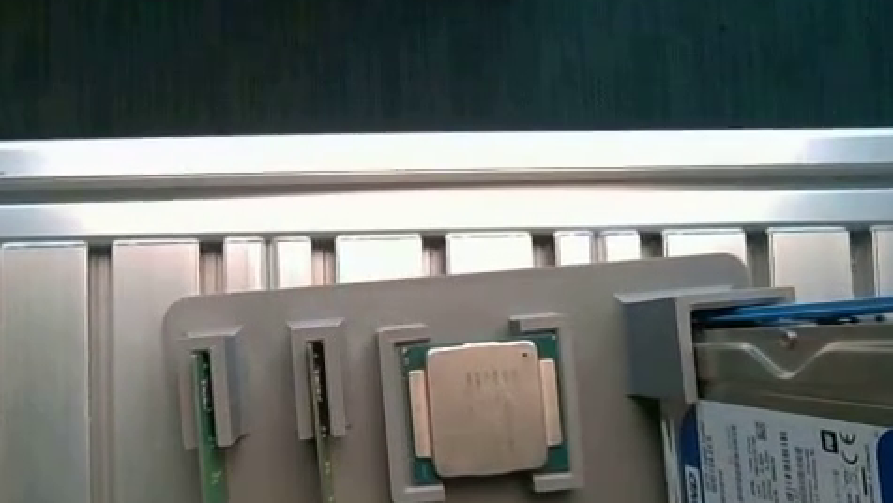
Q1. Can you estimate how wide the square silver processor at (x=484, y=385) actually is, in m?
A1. I'd estimate 0.037 meters.

